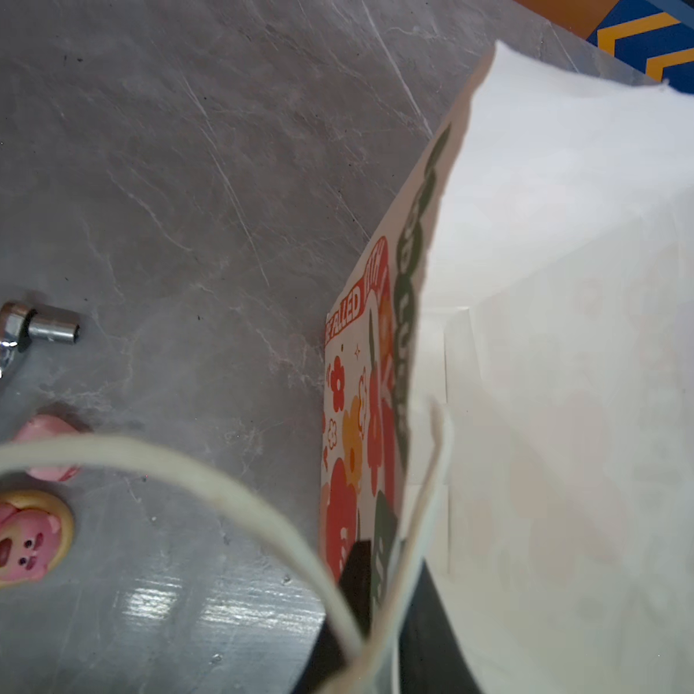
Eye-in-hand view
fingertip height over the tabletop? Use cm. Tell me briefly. To bring its tips level with the tabletop, the hand must descend 23.7 centimetres.
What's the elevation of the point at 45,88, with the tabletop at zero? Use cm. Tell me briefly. The point at 45,88 is 0.0 centimetres above the tabletop.
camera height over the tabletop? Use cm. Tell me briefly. The camera is 33.4 centimetres above the tabletop.
